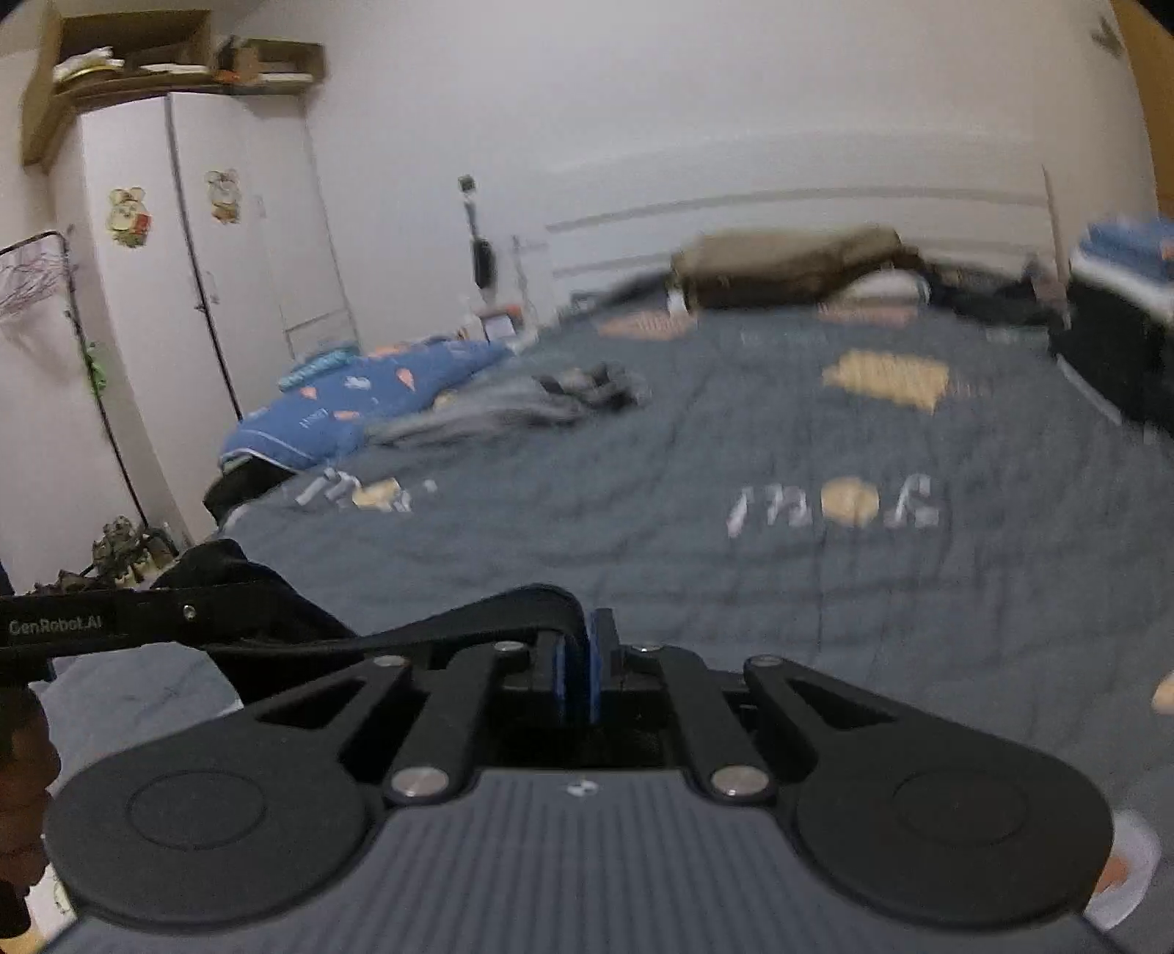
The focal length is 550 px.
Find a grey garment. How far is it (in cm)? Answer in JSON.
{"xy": [486, 409], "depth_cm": 76.6}
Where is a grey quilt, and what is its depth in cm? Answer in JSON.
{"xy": [907, 511], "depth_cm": 41.1}
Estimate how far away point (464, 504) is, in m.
0.589
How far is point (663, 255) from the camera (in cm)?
162.9
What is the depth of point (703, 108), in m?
1.389
